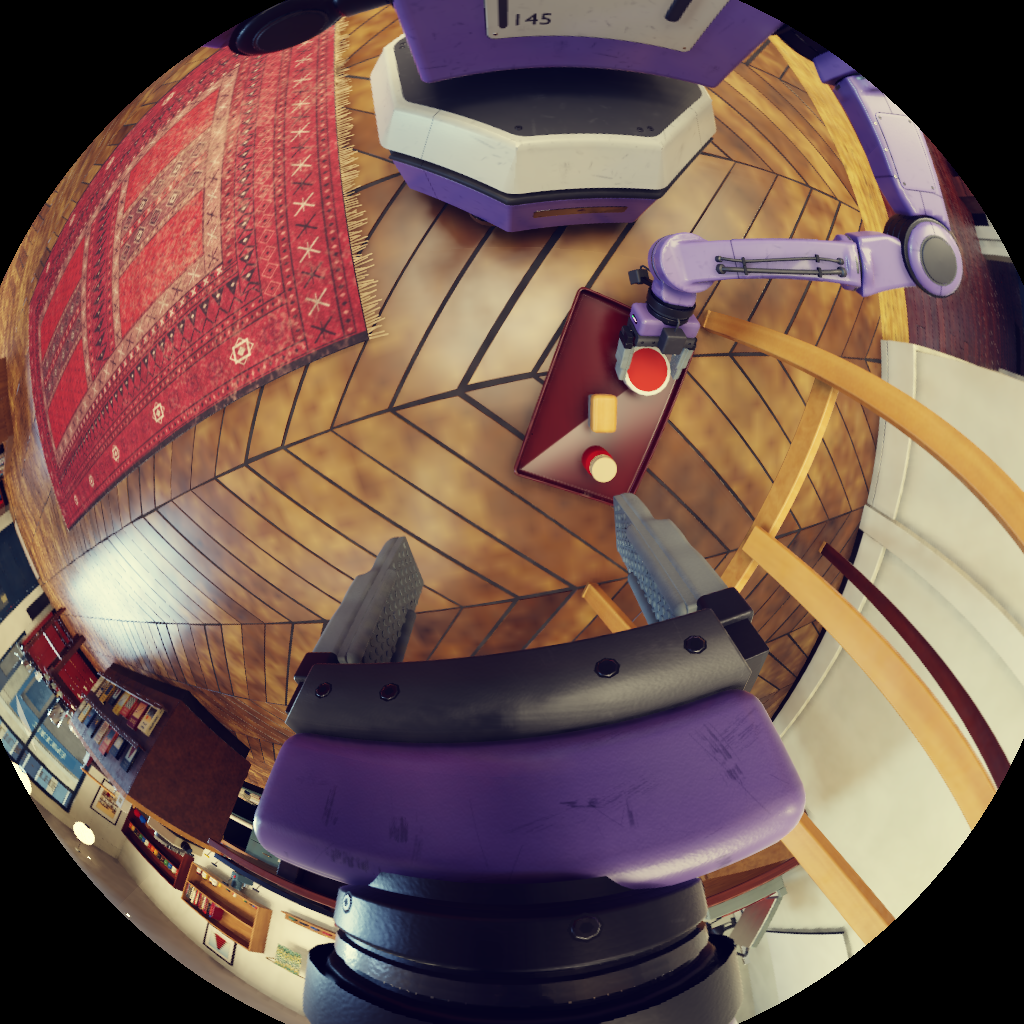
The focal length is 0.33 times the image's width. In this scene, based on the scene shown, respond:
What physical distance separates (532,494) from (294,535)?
567 mm

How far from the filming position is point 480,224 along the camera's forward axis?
1.425ft

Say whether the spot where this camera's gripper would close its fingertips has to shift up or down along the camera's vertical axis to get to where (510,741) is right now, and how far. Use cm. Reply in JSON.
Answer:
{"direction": "down", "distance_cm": 2.4}

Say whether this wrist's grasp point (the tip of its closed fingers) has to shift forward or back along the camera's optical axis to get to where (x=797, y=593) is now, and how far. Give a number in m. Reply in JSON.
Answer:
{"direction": "forward", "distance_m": 0.142}

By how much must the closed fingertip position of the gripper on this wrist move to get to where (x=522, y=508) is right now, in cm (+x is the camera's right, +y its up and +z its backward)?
(2.0, 2.1, -51.2)

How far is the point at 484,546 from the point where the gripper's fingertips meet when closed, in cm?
55.5

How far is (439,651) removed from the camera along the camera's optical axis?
841 mm

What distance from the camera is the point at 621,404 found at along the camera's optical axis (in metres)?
0.572

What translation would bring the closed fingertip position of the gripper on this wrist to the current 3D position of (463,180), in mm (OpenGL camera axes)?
(-62, 434, -124)

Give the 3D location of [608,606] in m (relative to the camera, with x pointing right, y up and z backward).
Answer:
(0.197, -0.193, -0.652)

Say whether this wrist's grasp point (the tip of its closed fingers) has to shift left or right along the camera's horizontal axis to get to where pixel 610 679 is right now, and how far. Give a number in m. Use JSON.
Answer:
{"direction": "right", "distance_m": 0.017}

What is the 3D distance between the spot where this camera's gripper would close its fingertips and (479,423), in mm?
476

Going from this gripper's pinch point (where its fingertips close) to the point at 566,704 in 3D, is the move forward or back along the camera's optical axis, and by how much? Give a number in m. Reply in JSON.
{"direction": "back", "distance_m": 0.102}

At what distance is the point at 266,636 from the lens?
33.45 inches

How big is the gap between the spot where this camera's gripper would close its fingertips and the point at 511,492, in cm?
50.2

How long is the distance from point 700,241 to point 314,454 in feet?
2.429

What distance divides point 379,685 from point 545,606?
0.744 m

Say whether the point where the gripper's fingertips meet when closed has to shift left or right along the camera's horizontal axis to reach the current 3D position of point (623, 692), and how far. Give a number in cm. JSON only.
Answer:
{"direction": "right", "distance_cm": 1.9}

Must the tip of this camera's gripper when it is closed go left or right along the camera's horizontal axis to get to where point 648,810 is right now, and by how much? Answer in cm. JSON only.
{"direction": "right", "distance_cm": 1.8}

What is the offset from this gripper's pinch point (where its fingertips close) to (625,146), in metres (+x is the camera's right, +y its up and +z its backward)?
(0.130, 0.433, -0.052)
